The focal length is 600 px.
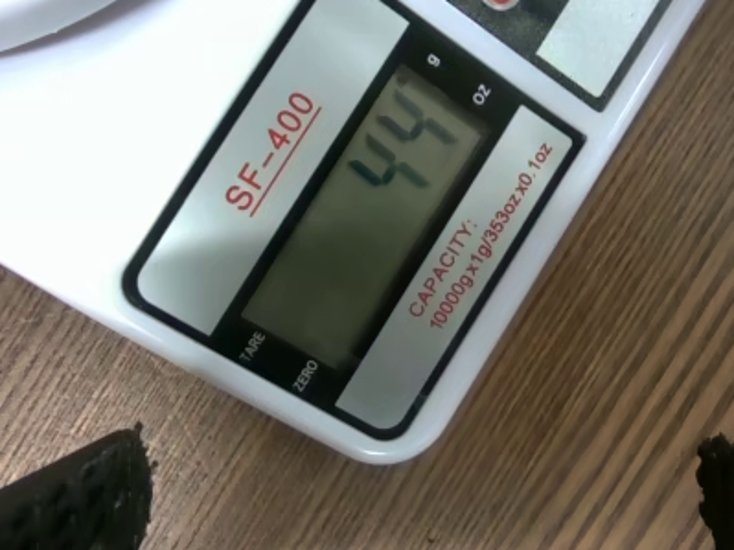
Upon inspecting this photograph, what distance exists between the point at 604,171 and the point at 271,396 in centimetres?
8.2

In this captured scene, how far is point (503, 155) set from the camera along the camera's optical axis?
107mm

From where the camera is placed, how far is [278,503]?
0.129 metres

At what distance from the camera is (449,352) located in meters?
0.110

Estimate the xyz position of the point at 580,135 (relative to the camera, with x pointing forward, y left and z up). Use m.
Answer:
(0.108, -0.040, 0.026)

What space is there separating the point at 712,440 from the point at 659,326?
0.029m

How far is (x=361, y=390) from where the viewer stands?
109 millimetres

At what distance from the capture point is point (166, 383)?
128mm

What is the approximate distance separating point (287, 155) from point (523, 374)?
6.7 centimetres

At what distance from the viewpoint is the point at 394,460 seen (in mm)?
111

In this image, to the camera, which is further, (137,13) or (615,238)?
(615,238)

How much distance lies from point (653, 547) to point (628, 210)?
0.075 metres

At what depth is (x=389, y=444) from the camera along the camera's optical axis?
0.363 feet

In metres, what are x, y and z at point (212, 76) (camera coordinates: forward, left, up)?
(0.101, 0.025, 0.033)

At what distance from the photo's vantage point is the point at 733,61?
0.122 m

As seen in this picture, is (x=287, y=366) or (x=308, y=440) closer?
(x=287, y=366)

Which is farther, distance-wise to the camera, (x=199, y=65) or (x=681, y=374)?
(x=681, y=374)

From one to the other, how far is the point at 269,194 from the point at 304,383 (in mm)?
34

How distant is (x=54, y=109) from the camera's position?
10.1 cm

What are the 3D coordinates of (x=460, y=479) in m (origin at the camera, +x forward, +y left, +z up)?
(0.128, -0.020, -0.044)

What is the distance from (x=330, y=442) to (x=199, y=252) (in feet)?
0.133
